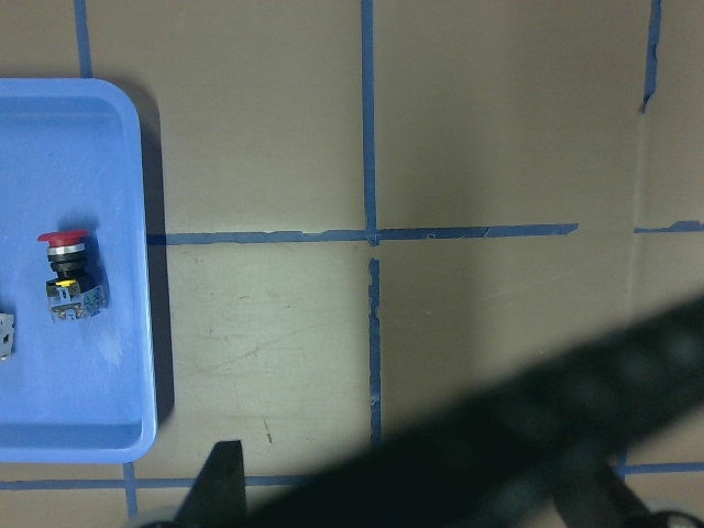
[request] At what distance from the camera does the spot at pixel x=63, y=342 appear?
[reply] roughly 18.5 inches
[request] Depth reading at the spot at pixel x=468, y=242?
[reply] roughly 18.1 inches
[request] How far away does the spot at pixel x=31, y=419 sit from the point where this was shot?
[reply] roughly 19.0 inches
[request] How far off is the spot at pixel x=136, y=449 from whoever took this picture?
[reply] roughly 18.0 inches
